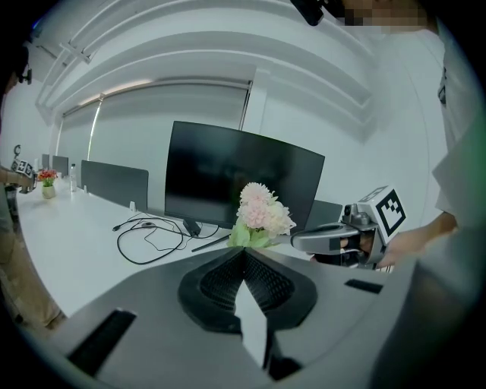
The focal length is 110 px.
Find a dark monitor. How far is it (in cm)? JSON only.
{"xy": [211, 161], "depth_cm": 37.0}
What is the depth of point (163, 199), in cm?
77.3
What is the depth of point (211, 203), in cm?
40.6
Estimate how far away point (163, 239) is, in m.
0.396
